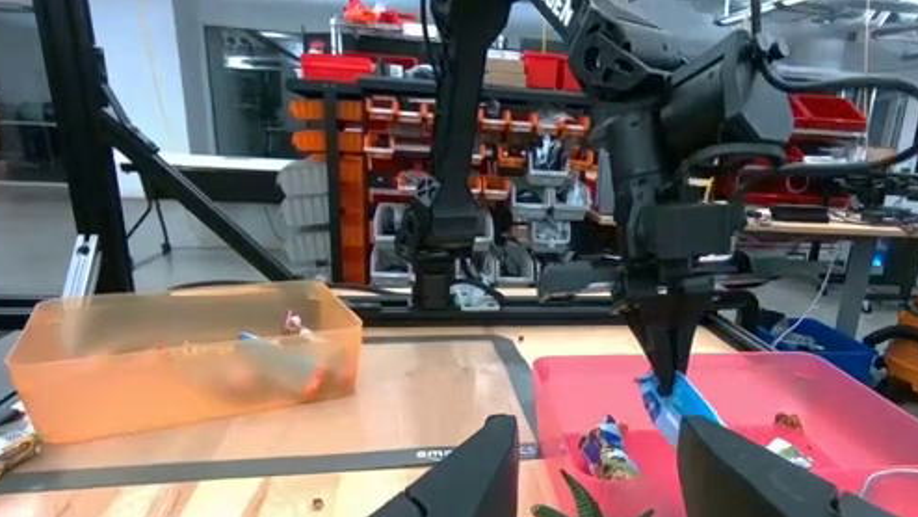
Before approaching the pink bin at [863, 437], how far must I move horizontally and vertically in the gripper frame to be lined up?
right: 24.7 centimeters, then down: 18.9 centimeters
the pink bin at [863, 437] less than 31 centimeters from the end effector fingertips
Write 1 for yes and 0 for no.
0
